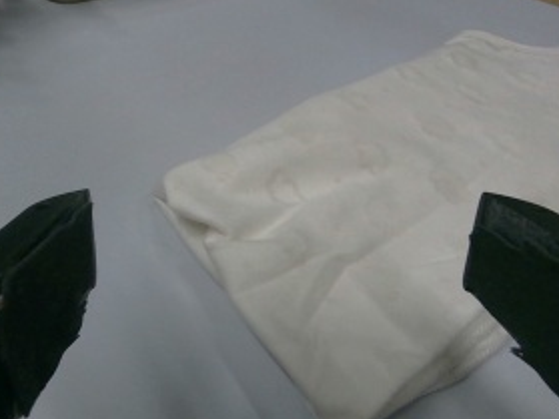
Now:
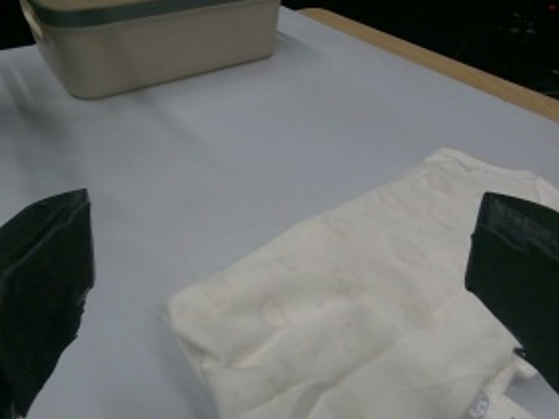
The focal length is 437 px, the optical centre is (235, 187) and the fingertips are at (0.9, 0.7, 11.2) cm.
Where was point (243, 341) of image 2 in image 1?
[252, 216]
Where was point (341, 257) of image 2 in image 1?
[360, 130]
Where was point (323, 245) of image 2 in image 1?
[340, 119]
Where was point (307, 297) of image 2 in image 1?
[323, 172]
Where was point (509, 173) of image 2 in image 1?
[543, 50]
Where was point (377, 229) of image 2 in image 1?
[400, 103]
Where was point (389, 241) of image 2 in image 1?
[414, 115]
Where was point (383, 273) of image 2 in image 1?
[409, 146]
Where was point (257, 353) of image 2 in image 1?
[269, 228]
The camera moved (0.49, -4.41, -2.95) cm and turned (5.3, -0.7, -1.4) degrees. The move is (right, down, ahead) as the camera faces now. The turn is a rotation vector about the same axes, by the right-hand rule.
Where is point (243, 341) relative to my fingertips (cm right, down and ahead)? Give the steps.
In image 1: (252, 216)
Lens distortion: small
With the camera's turn undone = (252, 216) rotated by (-5.3, 0.7, 1.4) degrees = (256, 257)
Parallax in y = 257 − 341 = -84 px
Pixels from centre = 257 − 187 = 70 px
Depth = (focal length × move down − pixels from centre × move ahead) / parallax = (437 × (-4.41) − 70 × (-2.95)) / (-84) = (-1927.17 − (-206.5)) / (-84) = -1720.67 / (-84) = 20.5 cm
Right of the camera = (x − centre x) × depth / focal length = (243 − 235) × 20.5 / 437 = 0.4 cm
Down from the camera = (y − centre y) × depth / focal length = (341 − 187) × 20.5 / 437 = 7.2 cm
Offset = (right, down, depth) − fingertips = (0.4, 7.2, 20.5) − (0.9, 0.7, 11.2) = (-0.5, 6.5, 9.3) cm
Between the fingers? no
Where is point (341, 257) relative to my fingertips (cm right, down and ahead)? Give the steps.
In image 1: (360, 130)
Lens distortion: small
With the camera's turn undone = (360, 130) rotated by (-5.3, 0.7, 1.4) degrees = (366, 174)
Parallax in y = 174 − 257 = -83 px
Pixels from centre = 174 − 187 = -13 px
Depth = (focal length × move down − pixels from centre × move ahead) / parallax = (437 × (-4.41) − (-13) × (-2.95)) / (-83) = (-1927.17 − 38.35) / (-83) = -1965.52 / (-83) = 23.7 cm
Right of the camera = (x − centre x) × depth / focal length = (341 − 235) × 23.7 / 437 = 5.7 cm
Down from the camera = (y − centre y) × depth / focal length = (257 − 187) × 23.7 / 437 = 3.8 cm
Offset = (right, down, depth) − fingertips = (5.7, 3.8, 23.7) − (0.9, 0.7, 11.2) = (4.8, 3.1, 12.5) cm
Between the fingers? no
